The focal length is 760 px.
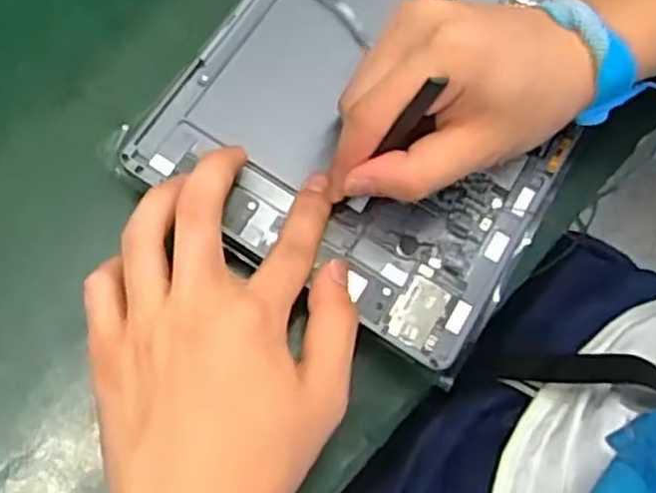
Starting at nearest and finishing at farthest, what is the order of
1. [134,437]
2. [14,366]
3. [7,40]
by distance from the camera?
[134,437]
[14,366]
[7,40]

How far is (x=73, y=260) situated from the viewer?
1.093 feet

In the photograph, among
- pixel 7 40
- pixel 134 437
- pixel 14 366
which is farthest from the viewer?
pixel 7 40

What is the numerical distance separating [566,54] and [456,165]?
61 mm

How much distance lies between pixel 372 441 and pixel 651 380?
18.8 centimetres

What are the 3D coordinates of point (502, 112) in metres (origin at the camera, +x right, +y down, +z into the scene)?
(0.068, -0.052, 0.296)

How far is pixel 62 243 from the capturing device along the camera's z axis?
0.335 meters

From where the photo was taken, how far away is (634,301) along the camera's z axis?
1.736 feet

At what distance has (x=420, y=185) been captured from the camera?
29.9 cm

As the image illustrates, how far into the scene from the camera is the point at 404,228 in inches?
13.30

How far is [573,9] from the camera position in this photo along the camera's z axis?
1.013ft

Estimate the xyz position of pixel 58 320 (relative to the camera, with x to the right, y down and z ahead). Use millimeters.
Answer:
(-119, 33, 328)

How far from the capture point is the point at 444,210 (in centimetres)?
34.1

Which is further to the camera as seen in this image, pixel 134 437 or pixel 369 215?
pixel 369 215

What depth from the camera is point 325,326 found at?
0.974ft

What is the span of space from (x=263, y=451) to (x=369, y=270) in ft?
0.310

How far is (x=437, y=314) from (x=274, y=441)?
0.094 m

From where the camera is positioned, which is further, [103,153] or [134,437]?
[103,153]

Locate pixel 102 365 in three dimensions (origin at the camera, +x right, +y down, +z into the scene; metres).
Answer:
(-0.087, 0.046, 0.289)

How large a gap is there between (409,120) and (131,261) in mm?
119

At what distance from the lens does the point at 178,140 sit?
33.3 cm

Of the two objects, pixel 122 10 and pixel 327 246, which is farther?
pixel 122 10

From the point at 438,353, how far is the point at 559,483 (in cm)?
16.0
